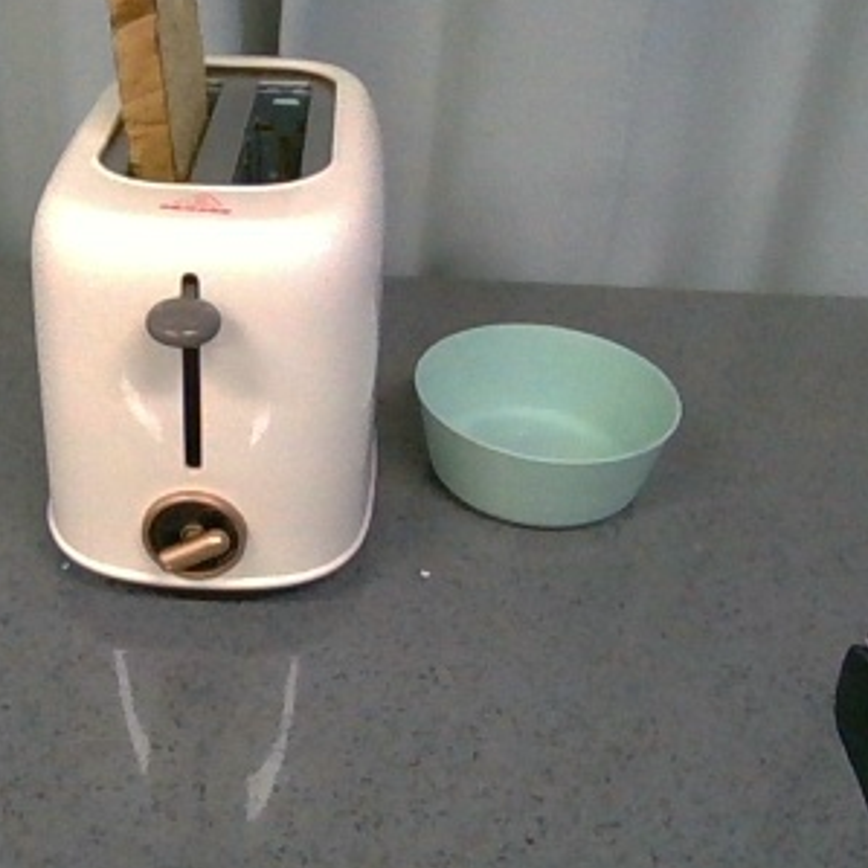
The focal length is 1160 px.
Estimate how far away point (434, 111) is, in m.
0.680
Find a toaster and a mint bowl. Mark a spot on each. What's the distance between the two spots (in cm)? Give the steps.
Toaster: at (204, 303), depth ≈ 37.6 cm
Mint bowl: at (547, 419), depth ≈ 58.4 cm
Difference across the image ≈ 16.6 cm
Depth difference = 58.4 - 37.6 = 20.8 cm
Straight-line distance = sqrt(difference across the image^2 + depth difference^2) = sqrt(16.6^2 + 20.8^2) = 26.6 cm
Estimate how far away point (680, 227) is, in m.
0.716
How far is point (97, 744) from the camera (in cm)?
40.6
